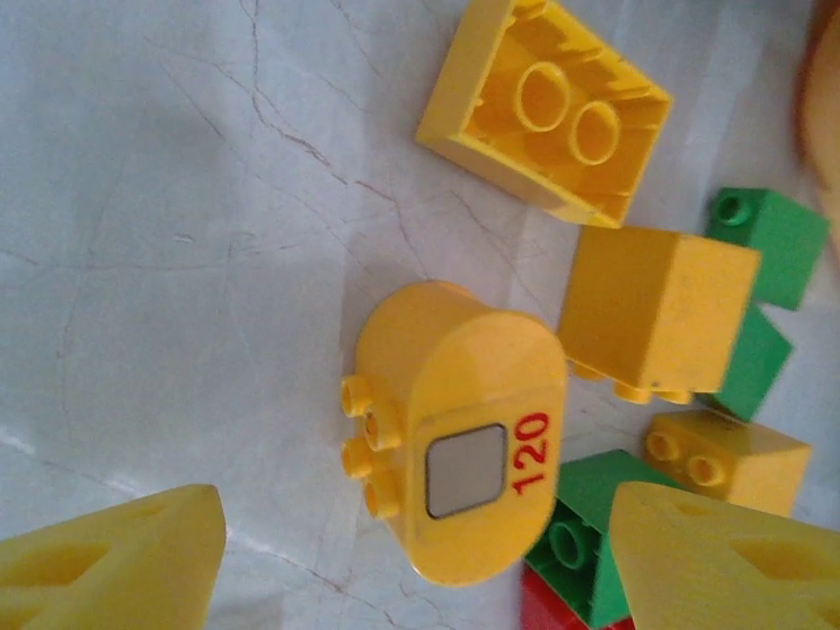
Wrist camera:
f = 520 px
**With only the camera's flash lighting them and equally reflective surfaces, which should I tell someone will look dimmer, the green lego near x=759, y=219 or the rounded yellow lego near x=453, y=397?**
the green lego

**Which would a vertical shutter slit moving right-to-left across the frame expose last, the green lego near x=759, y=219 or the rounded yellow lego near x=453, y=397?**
the rounded yellow lego

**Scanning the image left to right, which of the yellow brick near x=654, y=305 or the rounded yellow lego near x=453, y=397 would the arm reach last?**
the yellow brick

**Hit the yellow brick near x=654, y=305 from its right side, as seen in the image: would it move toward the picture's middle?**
yes

